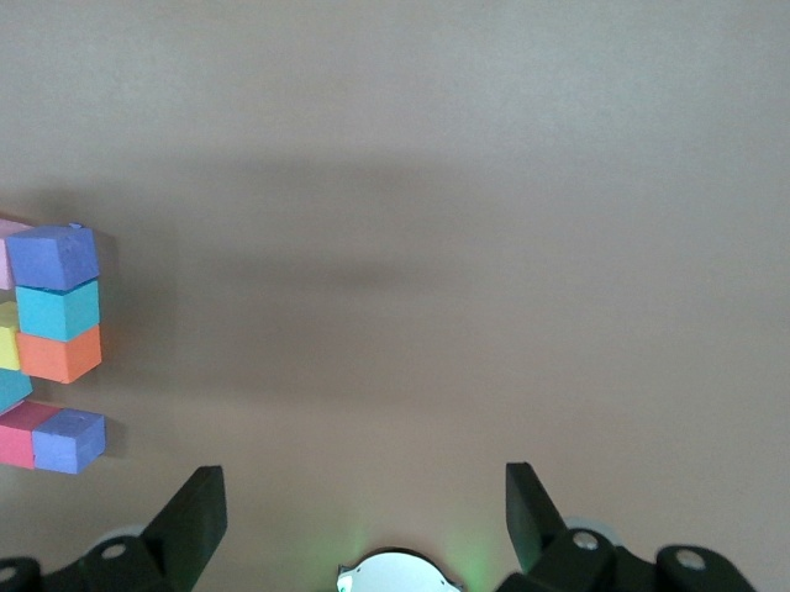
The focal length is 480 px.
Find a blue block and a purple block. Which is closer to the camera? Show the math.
Blue block: at (53, 258), depth ≈ 52.2 cm
Purple block: at (69, 440), depth ≈ 61.8 cm
Comparison: 52.2 < 61.8
Closer to the camera: blue block
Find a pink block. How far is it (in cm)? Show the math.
Position in the image: (17, 422)
Edges: (20, 467), (32, 402)
Size in pixels = √((32 - 20)² + (467 - 402)²) = 66 px
Physical size ≈ 8.5 cm
Depth = focal length · physical size / size in pixels = 480 · 8.5 / 66 = 61.8 cm
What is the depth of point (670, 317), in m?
0.53
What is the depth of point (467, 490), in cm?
64.2
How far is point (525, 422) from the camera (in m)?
0.59
